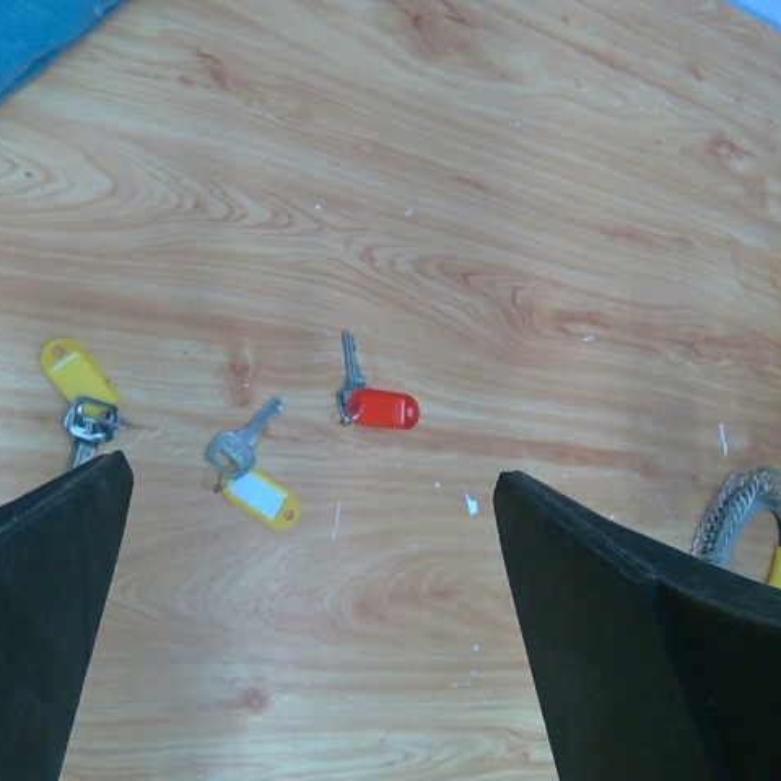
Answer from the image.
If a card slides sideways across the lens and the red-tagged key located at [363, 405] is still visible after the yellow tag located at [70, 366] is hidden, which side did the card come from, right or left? left
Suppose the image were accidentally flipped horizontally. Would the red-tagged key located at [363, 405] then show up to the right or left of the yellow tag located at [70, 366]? left
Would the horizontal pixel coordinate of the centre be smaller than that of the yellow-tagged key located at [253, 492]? no
